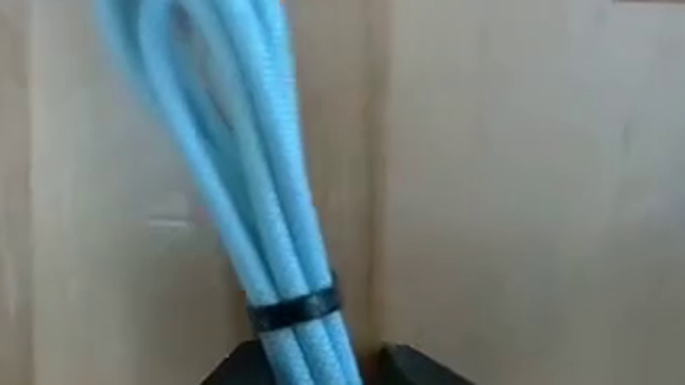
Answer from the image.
**Let me check the distance from point (543, 322) to point (335, 261). Use cm.**
3.0cm

**Tell me how far into the scene point (335, 261) sits, measured from the camera. Use cm.**
9.5cm

**Guess how far point (671, 104) is from the lens. Use cm.**
9.5cm

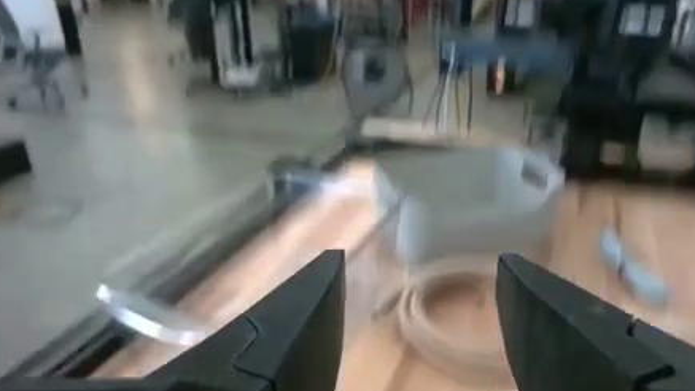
**Let me check the distance from point (641, 250) to point (16, 23). Use cm.**
489.3cm

**Tell me how far into the scene point (660, 183) sits, measured from the camera. Use cm.**
70.0cm

**Guess how far point (635, 304) is from the lens. Use cm.**
46.3cm

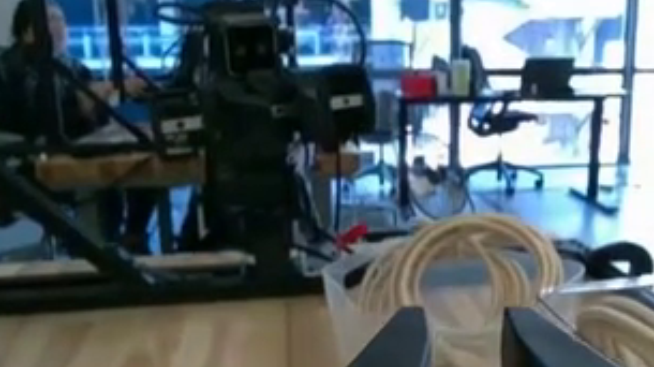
**Let me check the distance from point (33, 162) to point (236, 149). Use cm.**
133.3cm

**Tell me how far into the scene point (389, 301) sits, measured from the camera. Use cm.**
56.2cm

**Guess how far point (198, 335) is from the lens. Use cm.**
66.5cm

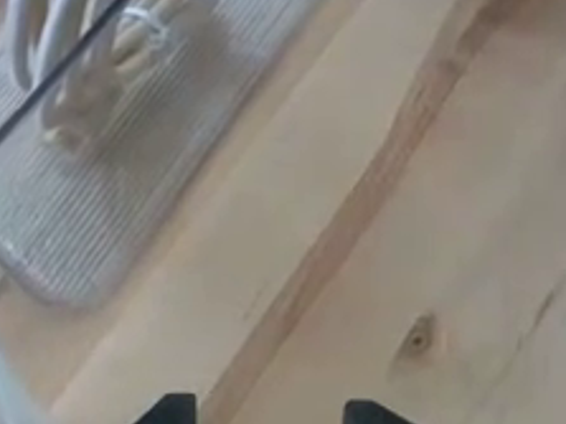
**Let me check the distance from point (305, 140) to point (354, 112). Use cm.**
2.1cm

**Tell me how far into the scene point (425, 356) sits, measured from the camera. Use cm.**
25.7cm

**Guess how far point (526, 77) is from the lens. Use cm.**
31.6cm

